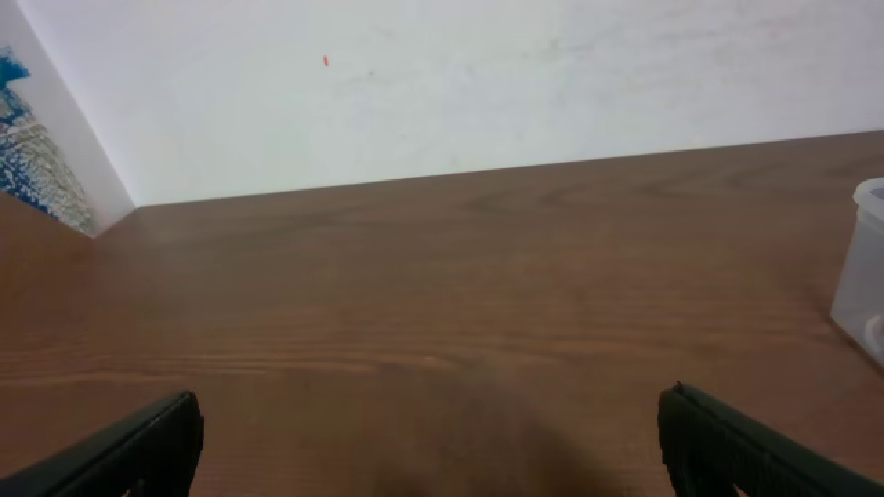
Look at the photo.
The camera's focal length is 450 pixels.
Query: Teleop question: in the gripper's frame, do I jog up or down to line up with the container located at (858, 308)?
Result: down
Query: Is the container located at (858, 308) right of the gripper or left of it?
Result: right
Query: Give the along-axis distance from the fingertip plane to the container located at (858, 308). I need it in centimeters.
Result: 16.6 centimeters
